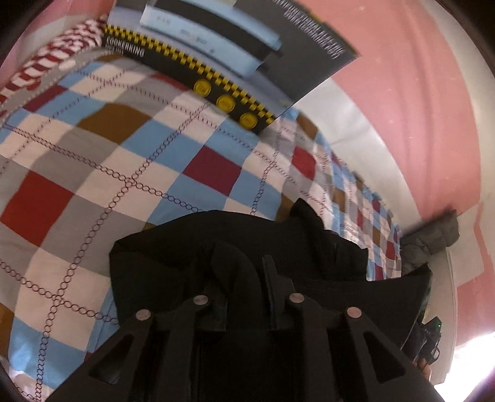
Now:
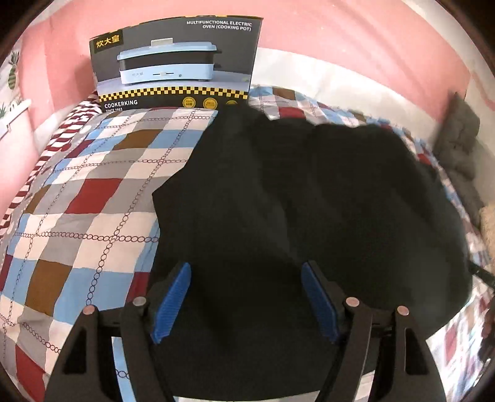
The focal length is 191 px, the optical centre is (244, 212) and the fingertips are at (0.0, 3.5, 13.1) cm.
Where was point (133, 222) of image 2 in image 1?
[80, 285]
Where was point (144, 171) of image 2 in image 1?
[104, 191]
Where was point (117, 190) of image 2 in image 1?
[63, 214]
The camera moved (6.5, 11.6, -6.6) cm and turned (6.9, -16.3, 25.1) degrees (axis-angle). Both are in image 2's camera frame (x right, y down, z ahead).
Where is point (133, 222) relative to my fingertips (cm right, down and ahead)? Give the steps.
In image 1: (80, 285)
Lens distortion: too large to triangulate
Depth ~ 19.9 cm
Right of the camera ~ -13.2 cm
Down from the camera ~ 1.2 cm
Offset = (right, down, depth) - fingertips = (-13.2, 1.2, 19.9) - (0.0, 3.5, 13.1) = (-13.2, -2.3, 6.8) cm
Would closing now pinch that exact spot? no
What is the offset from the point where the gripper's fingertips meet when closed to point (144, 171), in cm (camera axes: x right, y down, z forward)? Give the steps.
In image 1: (104, 191)
Lens distortion: too large to triangulate
Depth ~ 25.6 cm
Right of the camera ~ -15.3 cm
Down from the camera ~ -6.3 cm
Offset = (right, down, depth) - fingertips = (-15.3, -6.3, 25.6) - (0.0, 3.5, 13.1) = (-15.3, -9.8, 12.5) cm
Would closing now pinch that exact spot? no
